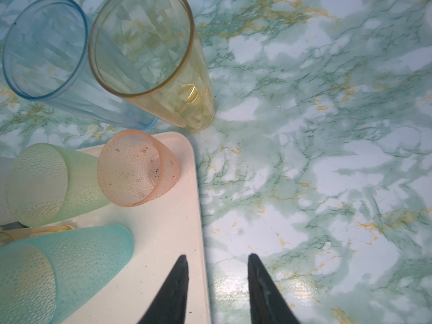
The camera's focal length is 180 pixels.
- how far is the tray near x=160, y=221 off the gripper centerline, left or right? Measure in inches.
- left: 3.0 inches
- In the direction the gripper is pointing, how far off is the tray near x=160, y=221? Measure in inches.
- 5.2 inches
